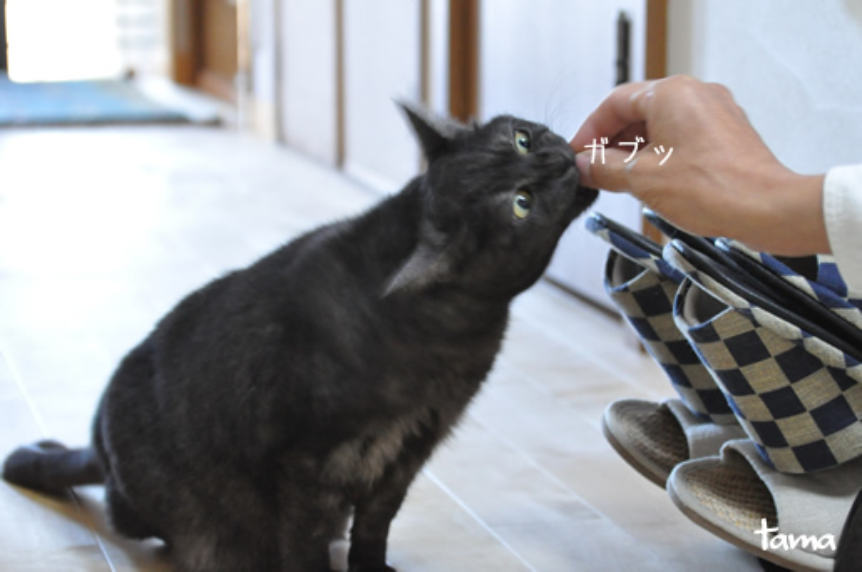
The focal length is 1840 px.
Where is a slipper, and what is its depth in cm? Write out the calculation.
Pixel: (655, 315)
Opposite edges: (600, 214), (720, 423)
Size in the image = sqrt((720 - 600)^2 + (423 - 214)^2) = 241 px
Real size: about 15.6 cm
Depth = focal length * real size / size in the image = 1840 * 15.6 / 241 = 119.1 cm
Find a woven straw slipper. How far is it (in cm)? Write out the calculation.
Pixel: (661, 435)
Opposite edges: (603, 430), (742, 437)
Size in the image = sqrt((742 - 603)^2 + (437 - 430)^2) = 139 px
Real size: about 9.1 cm
Depth = focal length * real size / size in the image = 1840 * 9.1 / 139 = 120.5 cm
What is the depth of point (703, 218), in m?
1.01
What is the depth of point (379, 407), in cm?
108.0
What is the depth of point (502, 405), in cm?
153.2
